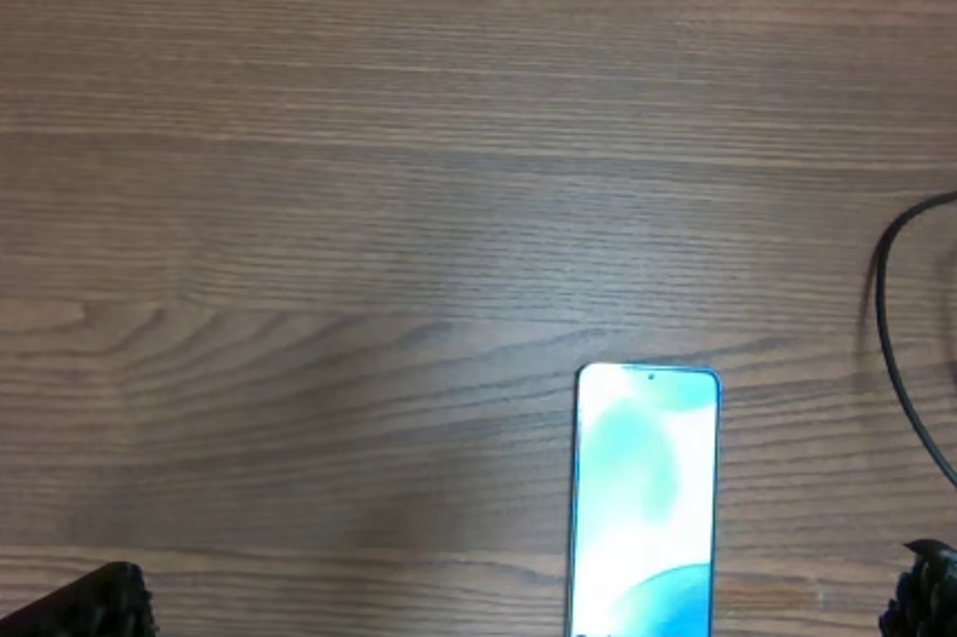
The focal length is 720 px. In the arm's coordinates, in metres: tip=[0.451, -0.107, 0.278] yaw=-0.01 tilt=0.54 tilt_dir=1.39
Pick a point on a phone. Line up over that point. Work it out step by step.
Phone: pixel (649, 405)
Spot straight below the gripper: (442, 451)
Error right in the picture: about 0.107 m
Error up in the picture: about 0.025 m
Picture right, in the arm's axes = (cos(yaw), sin(yaw)) = (cos(-0.01), sin(-0.01)) = (1.000, -0.010)
Picture up, in the arm's axes = (-sin(yaw), cos(yaw)) = (0.010, 1.000)
Move = error right * picture right + error up * picture up = 0.107 * (1.000, -0.010) + 0.025 * (0.010, 1.000) = (0.107, 0.024) m
Goal = tip + move = (0.451, -0.107) + (0.107, 0.024) = (0.558, -0.083) m
Distance to move = sqrt(0.107^2 + 0.024^2) = 0.110 m
Lined up before the move (within 0.02 m)? 0.110 >= 0.02, so no
